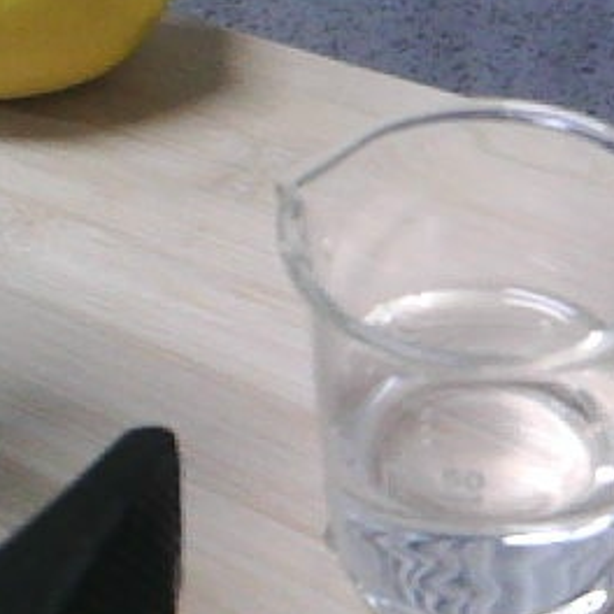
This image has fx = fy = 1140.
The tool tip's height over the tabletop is 4.8 cm.
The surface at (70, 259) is 0.0 cm above the tabletop.
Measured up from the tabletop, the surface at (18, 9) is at 3.8 cm.
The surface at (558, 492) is 2.9 cm above the tabletop.
